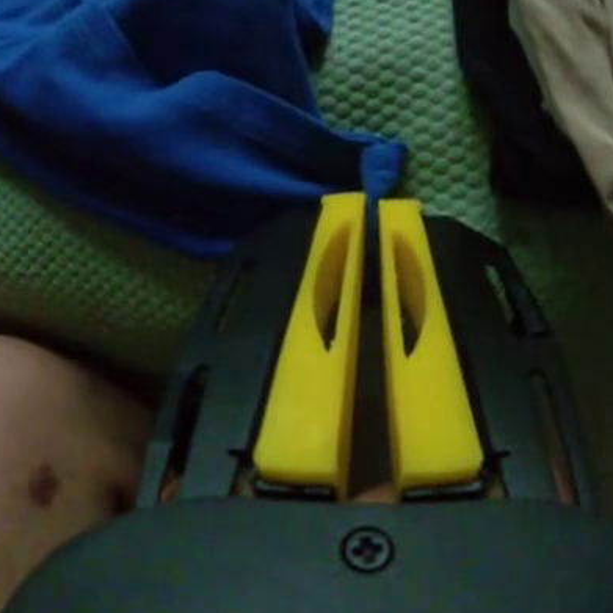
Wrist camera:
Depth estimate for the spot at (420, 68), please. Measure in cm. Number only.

17

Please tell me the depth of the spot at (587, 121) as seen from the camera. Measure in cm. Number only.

13

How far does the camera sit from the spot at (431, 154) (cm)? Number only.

18

